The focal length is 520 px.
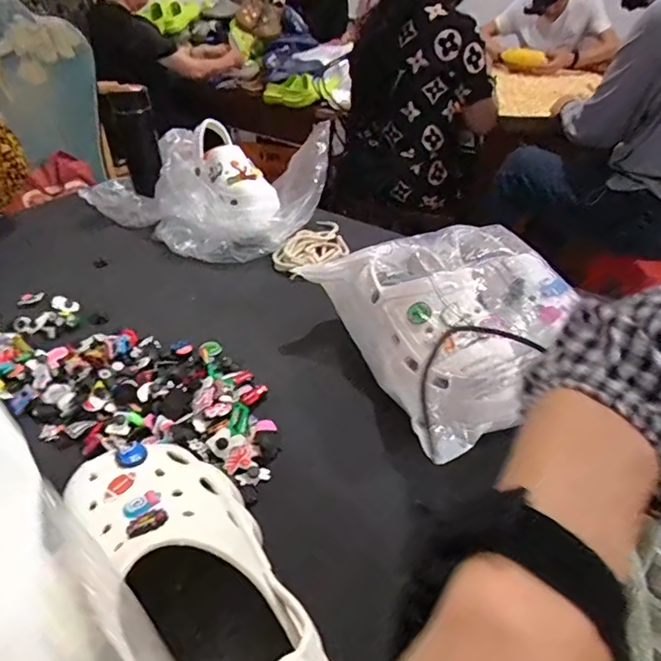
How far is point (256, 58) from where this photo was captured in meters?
2.62

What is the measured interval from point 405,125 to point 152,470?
1356mm

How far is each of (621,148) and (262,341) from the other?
134.6 cm

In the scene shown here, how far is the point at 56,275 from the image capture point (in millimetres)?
763

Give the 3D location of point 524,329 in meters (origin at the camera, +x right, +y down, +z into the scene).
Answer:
(0.182, -0.001, 0.484)

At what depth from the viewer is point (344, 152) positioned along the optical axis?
1770mm

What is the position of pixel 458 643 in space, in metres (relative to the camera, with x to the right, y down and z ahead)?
(0.038, 0.093, 0.154)

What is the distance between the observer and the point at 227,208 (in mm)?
785

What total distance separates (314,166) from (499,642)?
2.530 ft

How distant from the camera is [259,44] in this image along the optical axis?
2561mm

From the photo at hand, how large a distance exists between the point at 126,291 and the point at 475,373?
1.628 feet

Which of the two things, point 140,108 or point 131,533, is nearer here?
point 131,533

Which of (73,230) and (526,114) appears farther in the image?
(526,114)

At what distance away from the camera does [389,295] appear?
55.3 centimetres

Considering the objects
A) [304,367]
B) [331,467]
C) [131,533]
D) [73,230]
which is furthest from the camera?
[73,230]

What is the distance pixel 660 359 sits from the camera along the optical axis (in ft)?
0.71

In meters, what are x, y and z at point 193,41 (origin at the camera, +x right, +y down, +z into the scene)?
(-0.653, -1.372, 2.451)

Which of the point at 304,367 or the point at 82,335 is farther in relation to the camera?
the point at 82,335

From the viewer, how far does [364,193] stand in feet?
6.11

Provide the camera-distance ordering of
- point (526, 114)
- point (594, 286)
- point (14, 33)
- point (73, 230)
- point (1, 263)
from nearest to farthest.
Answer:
point (1, 263) → point (73, 230) → point (14, 33) → point (594, 286) → point (526, 114)

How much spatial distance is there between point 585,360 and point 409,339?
0.28 m

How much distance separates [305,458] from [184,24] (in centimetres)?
253.6

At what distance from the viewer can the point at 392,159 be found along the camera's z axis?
1.61 metres
